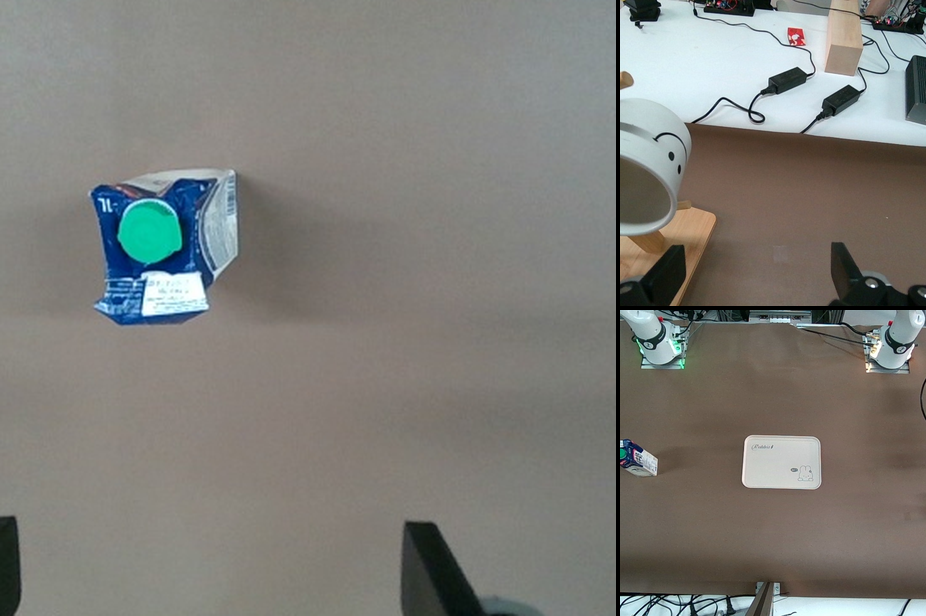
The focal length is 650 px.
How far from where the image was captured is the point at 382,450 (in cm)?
59.1

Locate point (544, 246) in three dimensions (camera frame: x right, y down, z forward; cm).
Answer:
(19.4, -5.1, 55.2)

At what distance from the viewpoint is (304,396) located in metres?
0.575

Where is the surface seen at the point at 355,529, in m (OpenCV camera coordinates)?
(0.044, 0.205, 0.610)

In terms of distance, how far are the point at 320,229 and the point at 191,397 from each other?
186 millimetres

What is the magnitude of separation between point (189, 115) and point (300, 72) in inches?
3.70

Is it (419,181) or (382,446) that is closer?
(419,181)

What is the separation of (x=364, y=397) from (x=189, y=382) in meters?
0.154

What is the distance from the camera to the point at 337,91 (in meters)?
0.515

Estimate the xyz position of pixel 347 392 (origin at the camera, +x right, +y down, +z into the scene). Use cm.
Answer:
(3.4, 7.4, 57.7)

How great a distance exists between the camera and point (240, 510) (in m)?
0.601

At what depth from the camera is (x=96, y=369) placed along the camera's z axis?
0.562m

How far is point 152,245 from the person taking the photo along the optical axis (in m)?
0.338

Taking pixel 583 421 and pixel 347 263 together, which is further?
pixel 583 421

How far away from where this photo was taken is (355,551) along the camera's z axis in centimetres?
61.5

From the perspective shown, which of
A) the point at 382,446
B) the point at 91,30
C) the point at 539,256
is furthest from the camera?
the point at 382,446

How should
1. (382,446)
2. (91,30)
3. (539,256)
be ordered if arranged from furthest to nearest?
(382,446), (539,256), (91,30)

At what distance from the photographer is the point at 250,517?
603 millimetres

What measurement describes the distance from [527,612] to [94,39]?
627 millimetres

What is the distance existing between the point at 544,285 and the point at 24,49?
465mm

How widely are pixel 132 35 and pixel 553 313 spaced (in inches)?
16.26

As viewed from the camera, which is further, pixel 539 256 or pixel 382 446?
pixel 382 446

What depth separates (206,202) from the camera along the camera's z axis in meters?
0.381
